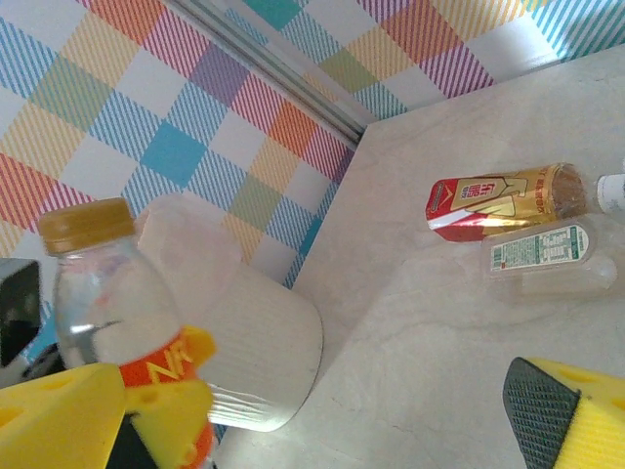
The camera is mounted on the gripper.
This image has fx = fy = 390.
Question: Assuming grippers parked at each side edge of the image and the closer one picks things up, will the right gripper pick up the red-and-gold bottle seen at (498, 204)? Return JSON.
Answer: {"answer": "yes"}

Question: Turning the picture a quarter turn clockwise, is the red-and-gold bottle seen at (498, 204) then above or below the gold-capped bottle seen at (104, 293)? Return JSON.
Answer: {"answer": "below"}

Question: Would you disagree or agree that, from the camera's view, the gold-capped bottle seen at (104, 293) is not on the gripper's left? Return JSON.
Answer: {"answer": "disagree"}

